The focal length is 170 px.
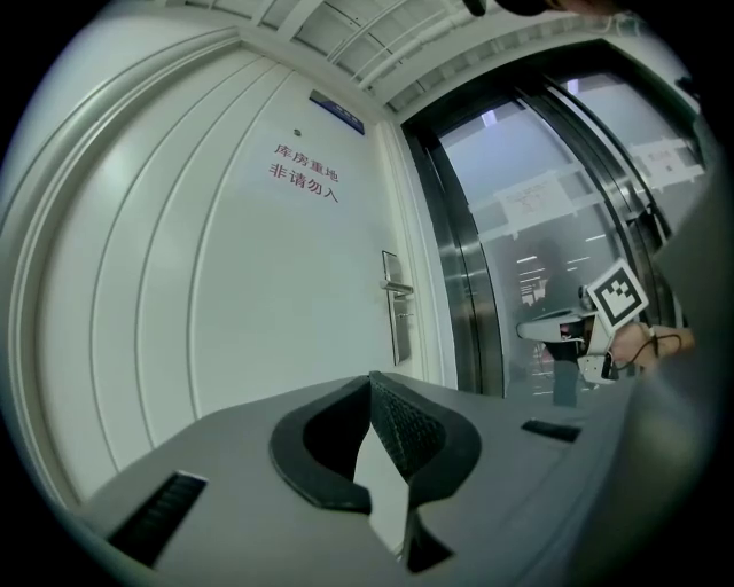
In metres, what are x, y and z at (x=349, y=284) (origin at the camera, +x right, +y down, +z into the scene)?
(-0.048, -0.014, 0.399)

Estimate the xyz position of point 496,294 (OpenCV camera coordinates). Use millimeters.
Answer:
(603, 15, 720)

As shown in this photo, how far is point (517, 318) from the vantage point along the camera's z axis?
0.641m

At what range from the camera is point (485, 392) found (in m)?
0.659

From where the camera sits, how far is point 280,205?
0.312m

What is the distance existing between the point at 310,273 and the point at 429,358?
1.405 ft

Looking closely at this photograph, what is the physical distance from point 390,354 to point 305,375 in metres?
0.238

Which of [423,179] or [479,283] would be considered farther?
[423,179]

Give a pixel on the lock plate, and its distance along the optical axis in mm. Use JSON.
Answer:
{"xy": [397, 308], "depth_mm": 495}

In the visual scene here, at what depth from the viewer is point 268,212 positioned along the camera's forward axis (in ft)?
0.957

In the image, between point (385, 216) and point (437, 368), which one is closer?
point (437, 368)

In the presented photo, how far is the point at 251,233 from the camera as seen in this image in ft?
0.863

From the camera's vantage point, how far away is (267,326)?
254 millimetres

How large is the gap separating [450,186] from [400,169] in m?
0.425

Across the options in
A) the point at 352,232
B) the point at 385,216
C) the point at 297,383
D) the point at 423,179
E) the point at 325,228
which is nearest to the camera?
the point at 297,383

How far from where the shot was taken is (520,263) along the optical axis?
0.655 meters

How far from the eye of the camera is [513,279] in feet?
2.206

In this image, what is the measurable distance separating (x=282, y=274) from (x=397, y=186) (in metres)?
0.607
